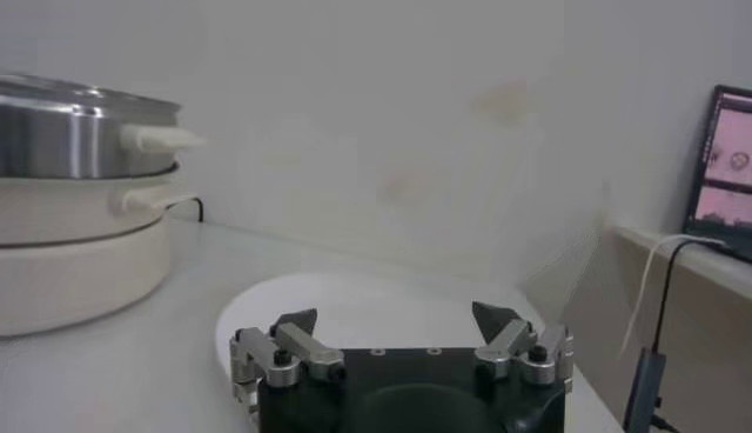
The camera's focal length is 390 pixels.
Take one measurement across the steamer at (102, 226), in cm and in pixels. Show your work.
Physical span ≈ 21.9 cm
Edges: (102, 88), (102, 315)
Apparent span = 315 − 88 = 227 px
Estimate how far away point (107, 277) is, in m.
0.38
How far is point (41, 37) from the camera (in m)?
0.71
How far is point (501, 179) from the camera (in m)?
0.69
